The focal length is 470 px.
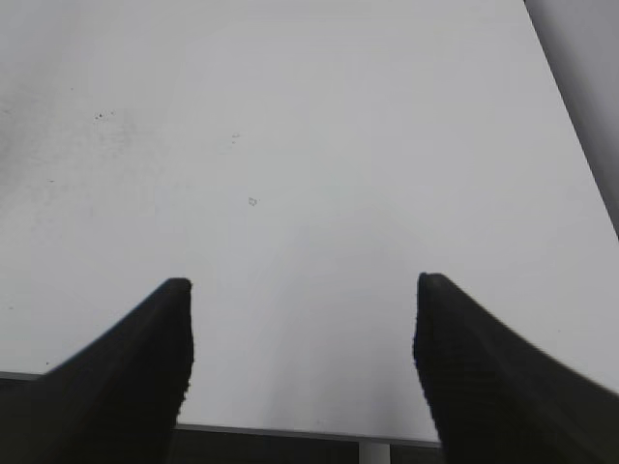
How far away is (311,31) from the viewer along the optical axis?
1.900 ft

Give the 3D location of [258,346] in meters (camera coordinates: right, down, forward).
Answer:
(-0.039, 0.096, 0.345)

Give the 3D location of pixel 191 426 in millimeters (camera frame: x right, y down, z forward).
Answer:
(-79, 140, 314)

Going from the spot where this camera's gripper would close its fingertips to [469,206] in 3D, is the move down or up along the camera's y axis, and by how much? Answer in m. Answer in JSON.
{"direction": "up", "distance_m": 0.033}

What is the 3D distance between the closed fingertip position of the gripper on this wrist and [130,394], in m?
0.050

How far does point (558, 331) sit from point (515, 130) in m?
0.219

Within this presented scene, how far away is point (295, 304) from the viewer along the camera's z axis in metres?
0.366

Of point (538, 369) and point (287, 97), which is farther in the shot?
point (287, 97)

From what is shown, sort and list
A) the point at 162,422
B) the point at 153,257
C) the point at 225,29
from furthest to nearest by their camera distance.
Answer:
the point at 225,29
the point at 153,257
the point at 162,422

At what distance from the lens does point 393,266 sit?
390mm

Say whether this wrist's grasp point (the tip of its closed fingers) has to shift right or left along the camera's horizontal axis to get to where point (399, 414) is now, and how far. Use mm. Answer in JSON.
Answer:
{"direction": "right", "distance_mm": 61}

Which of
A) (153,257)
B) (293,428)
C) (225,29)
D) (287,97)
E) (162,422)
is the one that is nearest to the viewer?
(162,422)

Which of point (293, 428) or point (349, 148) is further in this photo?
point (349, 148)

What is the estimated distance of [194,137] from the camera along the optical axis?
1.539ft

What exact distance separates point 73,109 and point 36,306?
22.1cm

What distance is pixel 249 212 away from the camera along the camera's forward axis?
1.368 ft

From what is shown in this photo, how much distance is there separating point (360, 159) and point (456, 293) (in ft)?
1.179

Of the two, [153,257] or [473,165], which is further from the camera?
[473,165]

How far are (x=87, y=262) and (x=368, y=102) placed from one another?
1.024ft

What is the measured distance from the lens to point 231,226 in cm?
40.7

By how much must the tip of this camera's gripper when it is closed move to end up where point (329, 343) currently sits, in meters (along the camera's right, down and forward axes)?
(0.014, 0.070, 0.228)

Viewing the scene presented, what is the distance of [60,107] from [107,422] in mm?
491

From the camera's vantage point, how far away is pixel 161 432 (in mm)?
97

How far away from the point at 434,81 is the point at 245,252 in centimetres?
29.9

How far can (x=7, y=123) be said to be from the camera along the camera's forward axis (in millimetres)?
468

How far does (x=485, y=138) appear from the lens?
1.584 feet

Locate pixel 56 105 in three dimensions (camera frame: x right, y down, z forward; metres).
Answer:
(-0.259, -0.110, 0.487)
